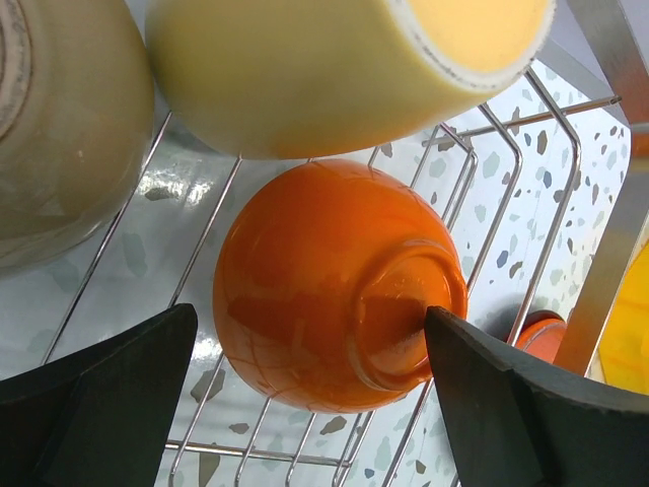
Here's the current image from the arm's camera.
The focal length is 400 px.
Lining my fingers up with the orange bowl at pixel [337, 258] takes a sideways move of 1.0 centimetres right.
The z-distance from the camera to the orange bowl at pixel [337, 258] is 12.8 centimetres.
